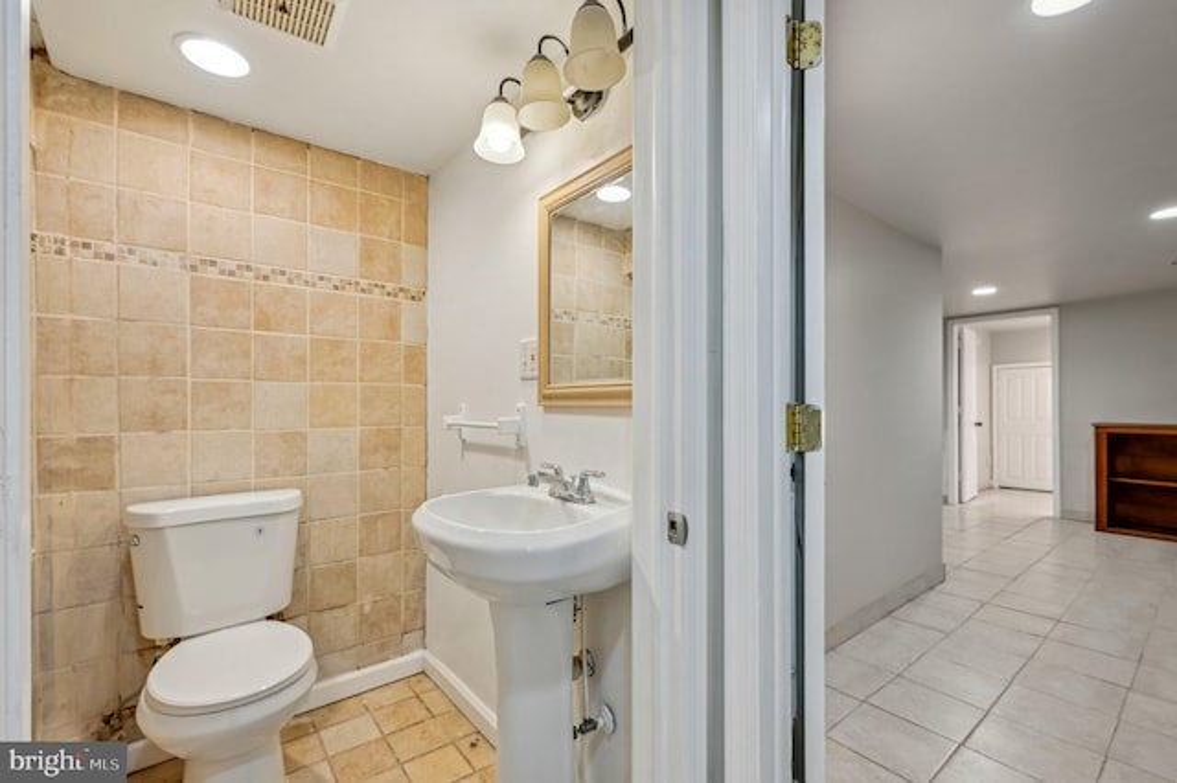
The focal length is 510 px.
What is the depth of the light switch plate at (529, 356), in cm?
167.5
